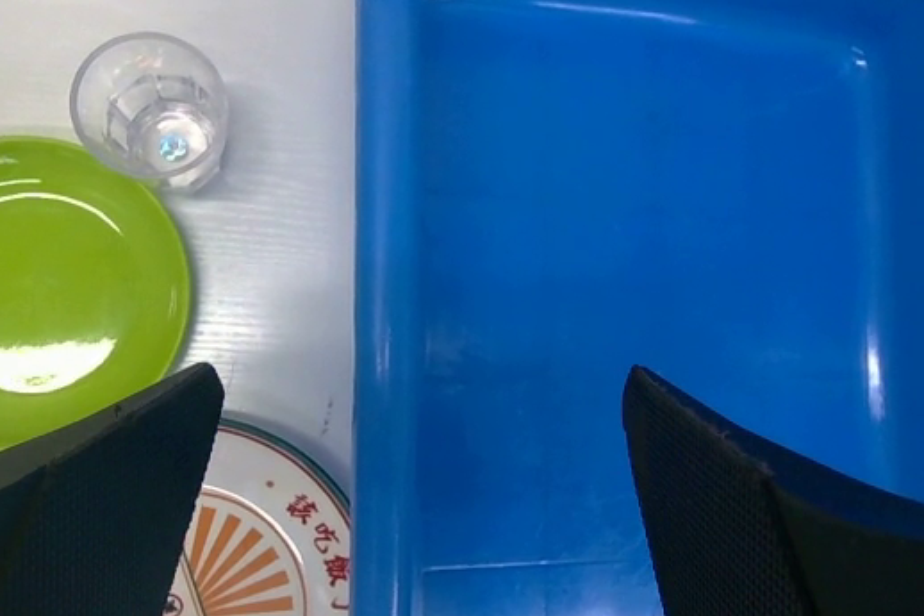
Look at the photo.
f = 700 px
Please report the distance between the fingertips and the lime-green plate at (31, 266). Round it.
28 centimeters
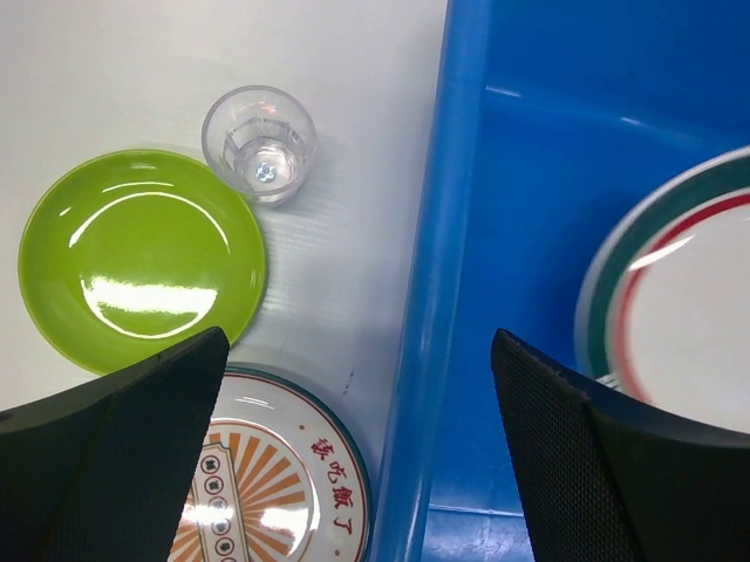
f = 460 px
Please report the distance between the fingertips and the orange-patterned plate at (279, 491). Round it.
22 centimeters
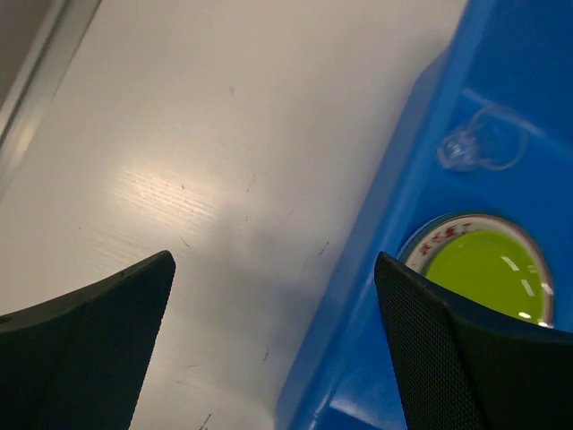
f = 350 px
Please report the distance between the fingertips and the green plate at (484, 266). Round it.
32 centimeters
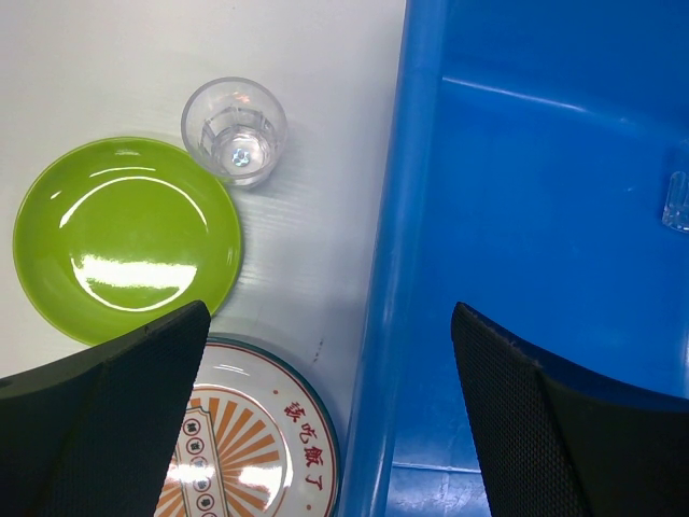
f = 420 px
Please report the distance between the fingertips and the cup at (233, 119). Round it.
20 centimeters
